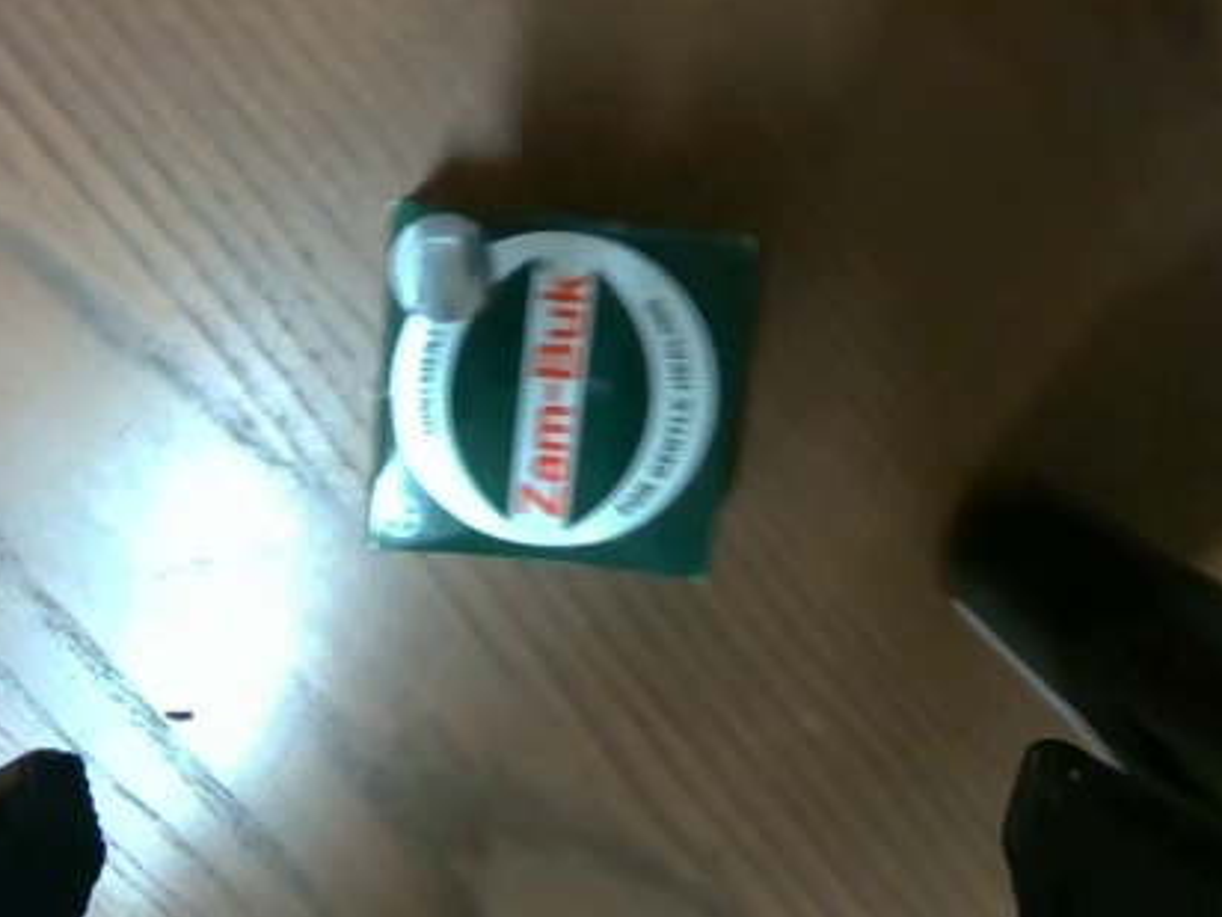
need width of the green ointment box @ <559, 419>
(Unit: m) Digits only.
0.061
